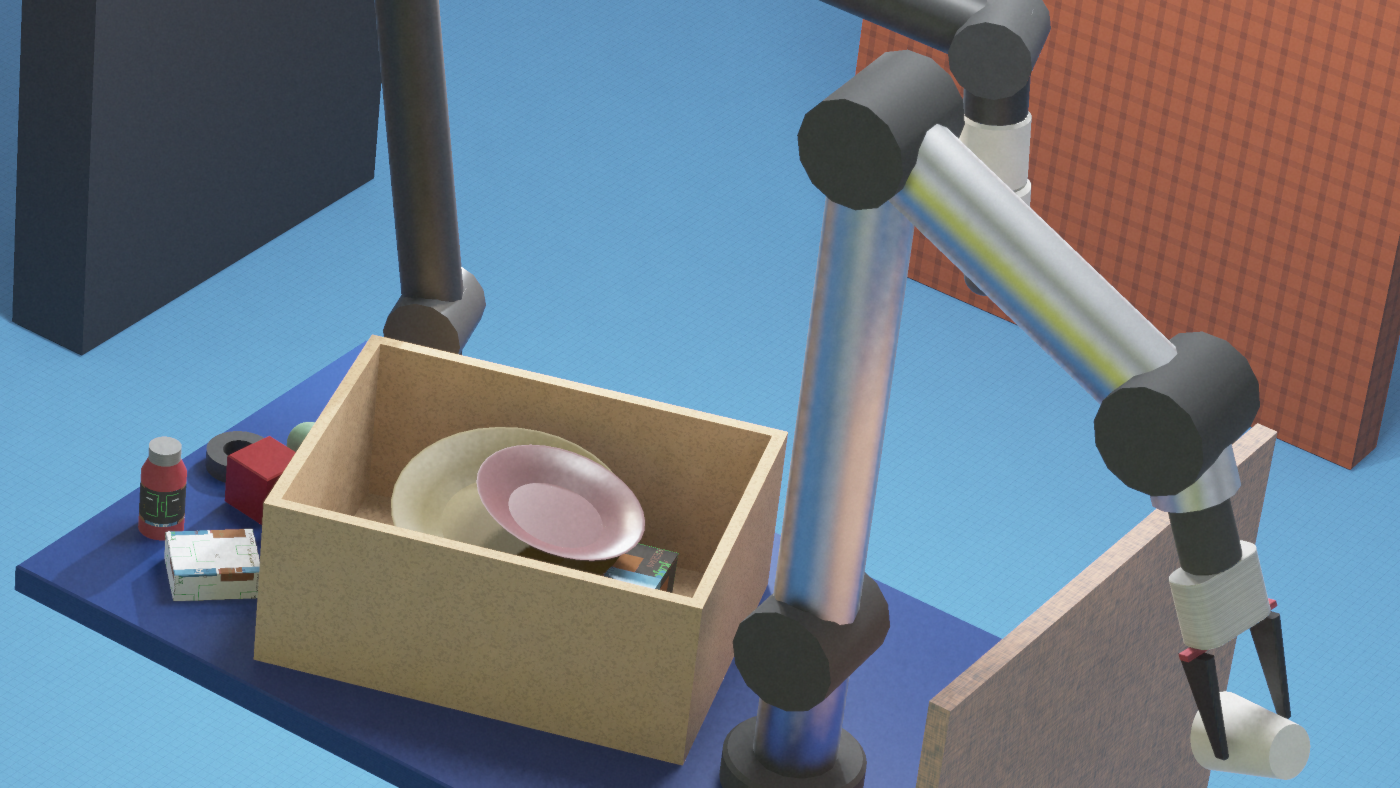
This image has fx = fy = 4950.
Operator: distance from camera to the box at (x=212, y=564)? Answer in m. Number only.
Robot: 4.49
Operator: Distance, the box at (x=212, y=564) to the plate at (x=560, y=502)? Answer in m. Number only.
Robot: 0.32
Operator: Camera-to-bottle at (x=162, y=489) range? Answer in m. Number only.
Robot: 4.53
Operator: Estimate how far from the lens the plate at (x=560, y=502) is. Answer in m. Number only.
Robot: 4.45
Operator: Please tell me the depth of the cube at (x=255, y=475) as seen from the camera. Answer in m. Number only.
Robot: 4.58
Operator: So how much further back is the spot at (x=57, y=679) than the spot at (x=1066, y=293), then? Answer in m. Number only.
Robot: 1.55
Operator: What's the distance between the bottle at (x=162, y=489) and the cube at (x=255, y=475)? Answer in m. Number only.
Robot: 0.09
